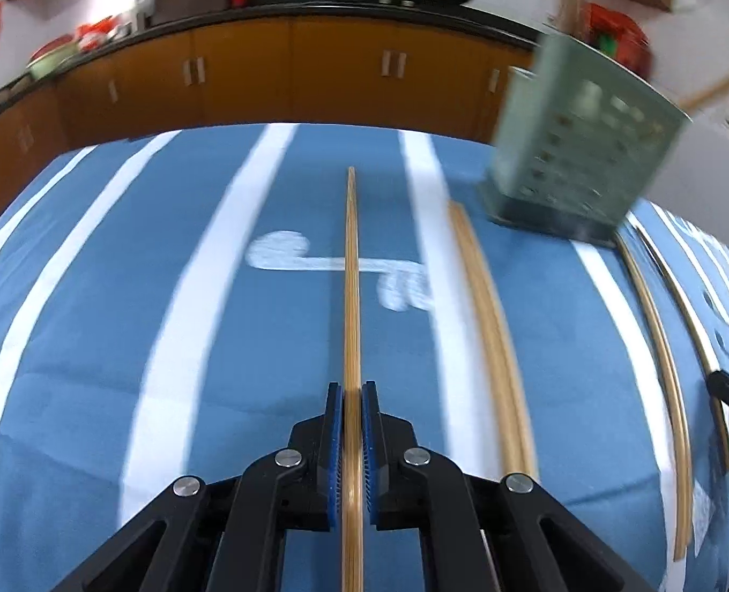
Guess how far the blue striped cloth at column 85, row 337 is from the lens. It's 13.0 cm away.
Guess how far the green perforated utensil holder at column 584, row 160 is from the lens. It's 17.6 cm away.
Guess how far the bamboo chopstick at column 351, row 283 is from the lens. It's 16.6 cm away.
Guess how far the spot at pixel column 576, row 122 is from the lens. It's 15.4 cm away.
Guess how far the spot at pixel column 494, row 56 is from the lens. It's 99.2 cm away.
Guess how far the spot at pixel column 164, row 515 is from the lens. It's 4.6 cm away.
